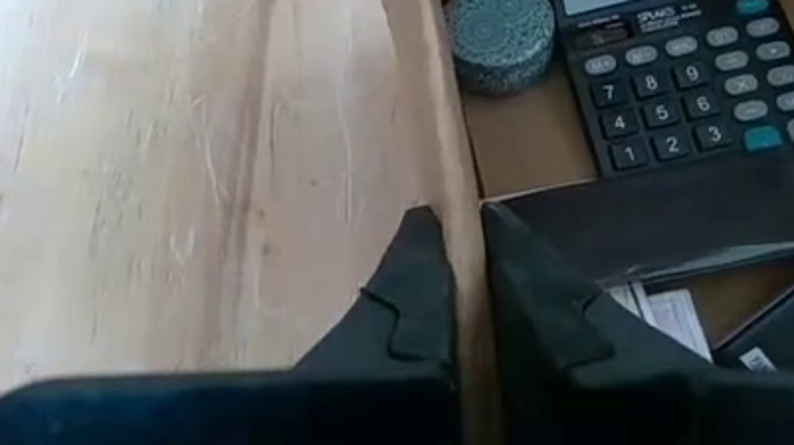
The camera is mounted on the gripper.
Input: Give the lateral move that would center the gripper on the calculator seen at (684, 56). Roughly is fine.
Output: 0.09 metres right
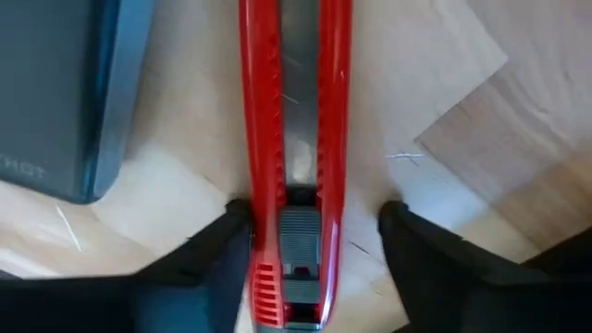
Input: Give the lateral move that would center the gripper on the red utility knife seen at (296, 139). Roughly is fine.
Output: 0.01 metres left
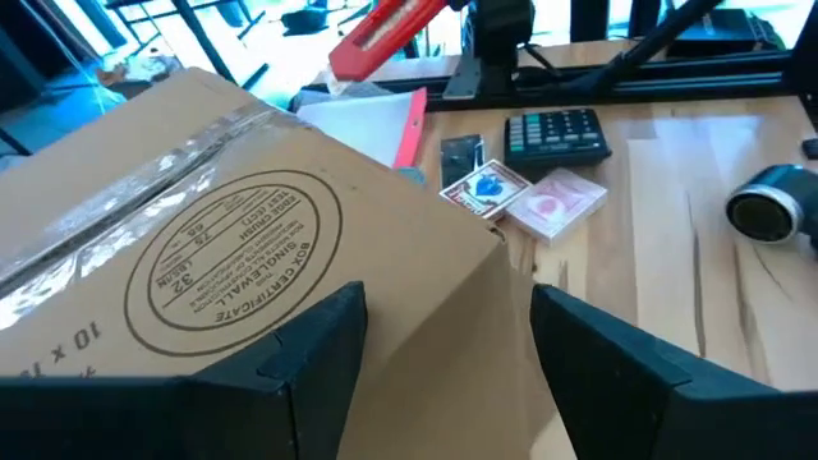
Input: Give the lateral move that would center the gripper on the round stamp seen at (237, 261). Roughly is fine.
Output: 0.07 metres left
